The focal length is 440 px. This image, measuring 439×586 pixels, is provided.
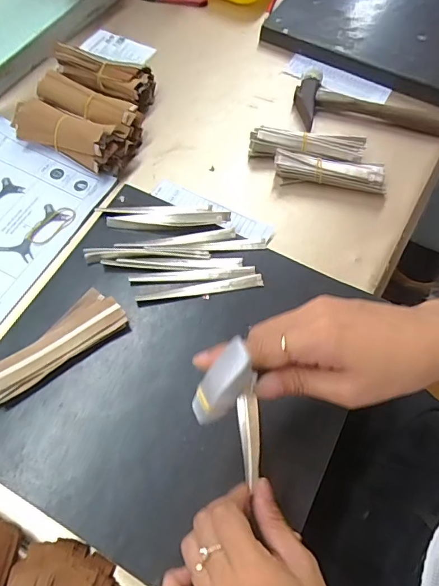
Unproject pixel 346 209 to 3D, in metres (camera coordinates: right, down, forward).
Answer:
(0.146, -0.096, 0.506)

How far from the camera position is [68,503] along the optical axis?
343mm

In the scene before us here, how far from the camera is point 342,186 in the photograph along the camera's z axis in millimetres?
506

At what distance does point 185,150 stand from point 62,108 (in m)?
0.151

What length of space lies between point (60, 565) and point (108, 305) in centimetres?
20.5

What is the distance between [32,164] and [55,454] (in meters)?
0.335

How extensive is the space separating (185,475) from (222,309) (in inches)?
5.91

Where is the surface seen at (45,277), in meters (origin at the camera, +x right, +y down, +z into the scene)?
(-0.176, -0.016, 0.446)

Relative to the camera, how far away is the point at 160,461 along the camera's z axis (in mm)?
357

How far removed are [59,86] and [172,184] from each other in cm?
17.9

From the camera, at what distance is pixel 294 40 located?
60.3cm

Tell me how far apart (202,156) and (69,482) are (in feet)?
1.226

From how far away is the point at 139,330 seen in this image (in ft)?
1.339

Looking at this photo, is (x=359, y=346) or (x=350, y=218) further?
(x=350, y=218)

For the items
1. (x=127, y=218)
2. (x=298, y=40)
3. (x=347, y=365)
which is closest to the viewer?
(x=347, y=365)

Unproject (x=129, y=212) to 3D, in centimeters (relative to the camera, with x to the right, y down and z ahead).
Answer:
(-9.4, -8.3, 45.8)

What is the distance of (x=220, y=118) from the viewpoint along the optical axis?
1.858ft

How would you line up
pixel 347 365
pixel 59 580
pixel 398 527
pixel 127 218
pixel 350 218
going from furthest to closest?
pixel 350 218
pixel 127 218
pixel 398 527
pixel 59 580
pixel 347 365

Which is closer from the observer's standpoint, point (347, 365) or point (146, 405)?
point (347, 365)

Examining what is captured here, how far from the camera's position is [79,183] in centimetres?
50.7

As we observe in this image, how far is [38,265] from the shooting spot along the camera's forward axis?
45.4cm

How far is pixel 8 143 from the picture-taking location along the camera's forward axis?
1.733 ft
